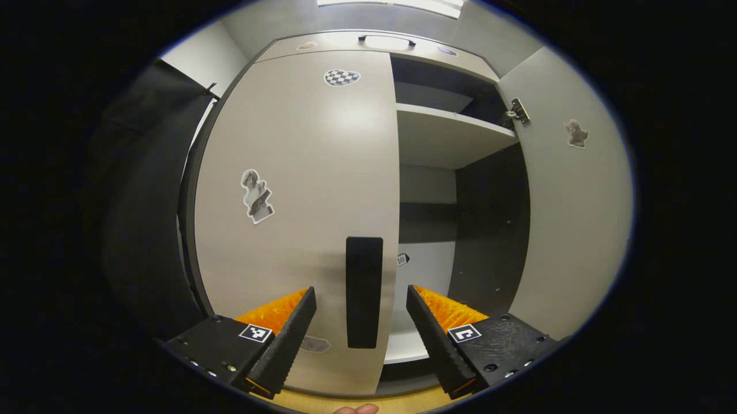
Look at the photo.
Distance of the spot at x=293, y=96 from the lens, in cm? Around 17.2 cm.
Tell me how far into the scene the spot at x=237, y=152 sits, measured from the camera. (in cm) Around 16.1 cm.
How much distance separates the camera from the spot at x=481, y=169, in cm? Around 34.8 cm.
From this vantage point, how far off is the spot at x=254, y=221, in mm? Around 161 mm.
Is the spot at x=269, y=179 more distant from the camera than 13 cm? Yes.
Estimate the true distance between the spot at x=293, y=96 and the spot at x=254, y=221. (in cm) Around 17.4 cm.
